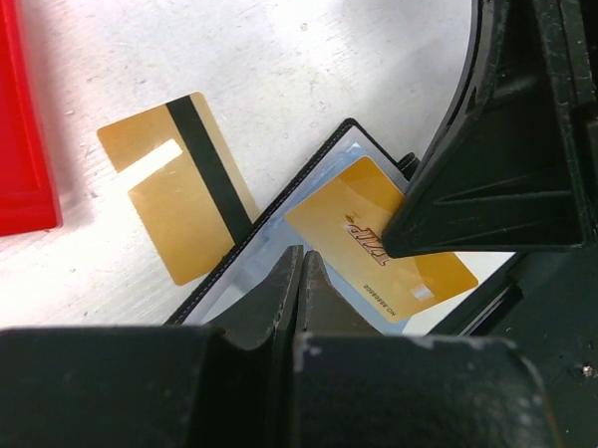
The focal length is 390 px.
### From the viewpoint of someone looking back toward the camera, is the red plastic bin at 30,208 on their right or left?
right

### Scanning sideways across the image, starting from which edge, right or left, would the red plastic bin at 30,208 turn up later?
right

